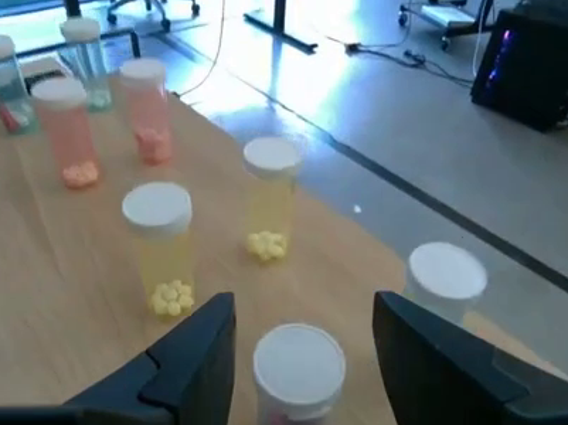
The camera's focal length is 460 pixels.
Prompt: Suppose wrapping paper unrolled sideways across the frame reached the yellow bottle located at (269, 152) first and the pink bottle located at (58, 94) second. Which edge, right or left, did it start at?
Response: Right.

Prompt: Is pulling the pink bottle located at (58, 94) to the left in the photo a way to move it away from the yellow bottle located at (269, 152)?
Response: Yes.

